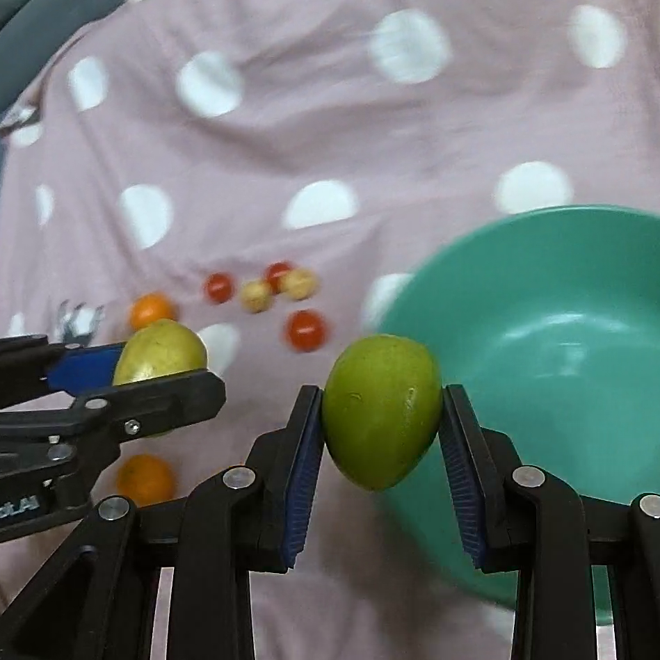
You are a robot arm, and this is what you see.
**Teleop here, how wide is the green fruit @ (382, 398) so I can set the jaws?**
Probably around 3.0 centimetres.

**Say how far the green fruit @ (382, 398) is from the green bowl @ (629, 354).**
Close to 19.3 centimetres.

